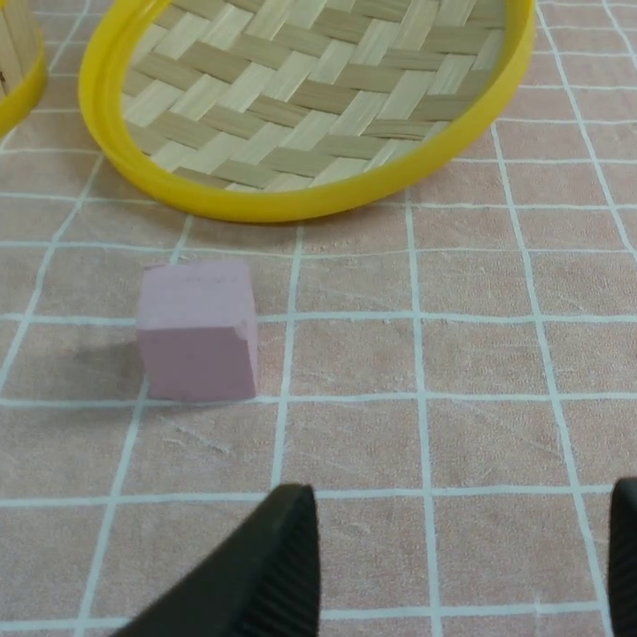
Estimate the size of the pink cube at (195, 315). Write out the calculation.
Physical size ≈ 4.8 cm
Edge pixels: (192, 262), (201, 401)
Size in pixels = √((201 - 192)² + (401 - 262)²) = 139 px
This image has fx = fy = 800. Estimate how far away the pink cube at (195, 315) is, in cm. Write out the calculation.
Depth = focal length · physical size / size in pixels = 800 · 4.8 / 139 = 27.6 cm
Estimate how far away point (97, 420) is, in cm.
27.0
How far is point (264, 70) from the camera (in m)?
0.417
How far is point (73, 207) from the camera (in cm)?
35.5
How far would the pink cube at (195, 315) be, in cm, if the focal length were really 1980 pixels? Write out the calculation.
Depth = focal length · physical size / size in pixels = 1980 · 4.8 / 139 = 68.4 cm
